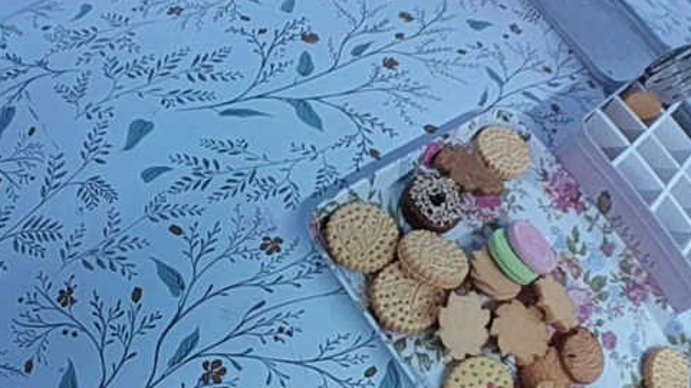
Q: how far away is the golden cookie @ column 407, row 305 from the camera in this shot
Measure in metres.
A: 0.295
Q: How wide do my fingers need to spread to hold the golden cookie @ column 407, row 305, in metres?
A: 0.045
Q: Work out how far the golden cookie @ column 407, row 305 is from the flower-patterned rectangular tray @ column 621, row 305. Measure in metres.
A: 0.185
